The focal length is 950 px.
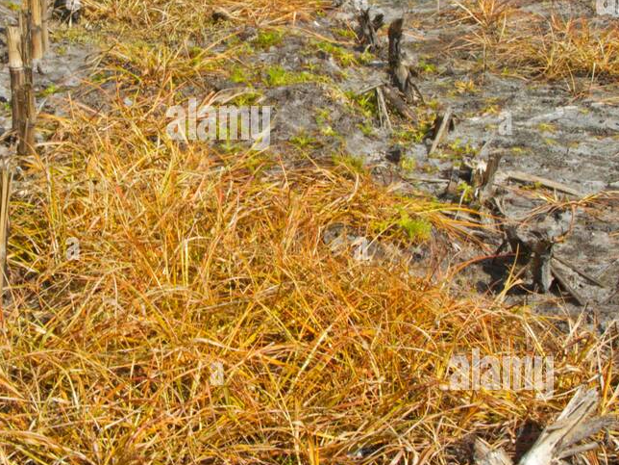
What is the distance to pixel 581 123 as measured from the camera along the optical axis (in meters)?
6.15

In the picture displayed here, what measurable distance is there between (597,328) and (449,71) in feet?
9.73

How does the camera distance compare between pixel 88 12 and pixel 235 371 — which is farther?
pixel 88 12

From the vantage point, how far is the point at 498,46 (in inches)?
279

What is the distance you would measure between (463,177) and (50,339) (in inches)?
106

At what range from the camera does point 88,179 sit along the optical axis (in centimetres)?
468

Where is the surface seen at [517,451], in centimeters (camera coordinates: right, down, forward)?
(75, 79, 358)

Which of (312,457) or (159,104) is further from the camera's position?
(159,104)

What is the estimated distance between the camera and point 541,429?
142 inches

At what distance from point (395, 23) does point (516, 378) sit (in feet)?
10.5

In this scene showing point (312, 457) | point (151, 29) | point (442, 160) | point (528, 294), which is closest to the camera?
point (312, 457)

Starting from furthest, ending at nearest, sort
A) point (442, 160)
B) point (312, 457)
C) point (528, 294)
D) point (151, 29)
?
point (151, 29)
point (442, 160)
point (528, 294)
point (312, 457)

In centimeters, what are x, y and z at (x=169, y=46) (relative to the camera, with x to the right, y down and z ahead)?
(-100, -132, 662)

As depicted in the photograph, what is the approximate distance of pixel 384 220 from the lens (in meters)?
4.76

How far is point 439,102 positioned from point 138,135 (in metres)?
2.16

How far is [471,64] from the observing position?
22.6 feet

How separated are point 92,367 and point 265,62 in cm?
346

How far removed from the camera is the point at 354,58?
265 inches

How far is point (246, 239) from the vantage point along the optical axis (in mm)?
4363

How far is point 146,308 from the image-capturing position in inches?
152

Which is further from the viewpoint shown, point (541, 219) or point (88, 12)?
point (88, 12)

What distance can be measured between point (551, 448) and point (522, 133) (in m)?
2.92

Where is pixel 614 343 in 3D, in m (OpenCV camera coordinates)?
(1.29, 0.46, 4.20)
